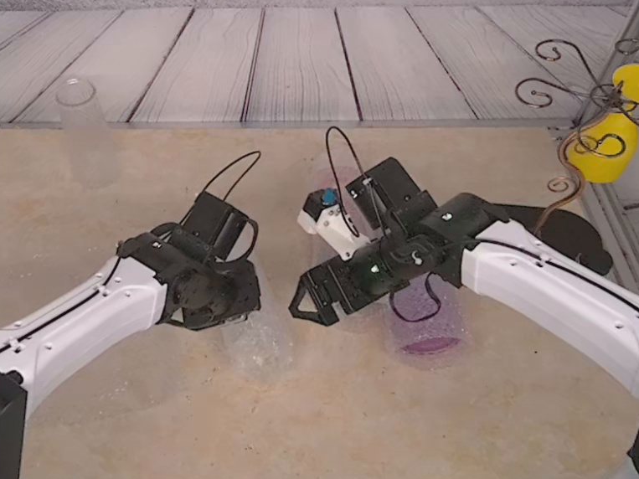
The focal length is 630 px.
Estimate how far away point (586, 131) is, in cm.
87.3
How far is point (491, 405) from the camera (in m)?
0.880
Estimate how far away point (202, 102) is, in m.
1.241
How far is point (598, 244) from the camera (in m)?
1.031
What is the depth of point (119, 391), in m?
0.891
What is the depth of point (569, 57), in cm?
116.5
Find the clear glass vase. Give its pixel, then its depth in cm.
(83, 121), 102.4 cm
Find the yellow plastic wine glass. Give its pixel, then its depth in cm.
(601, 153), 74.7 cm
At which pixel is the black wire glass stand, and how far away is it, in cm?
(606, 114), 83.3 cm
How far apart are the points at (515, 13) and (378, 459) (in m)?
0.756
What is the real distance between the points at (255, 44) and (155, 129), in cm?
26.7
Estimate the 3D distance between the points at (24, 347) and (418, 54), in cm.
89.4
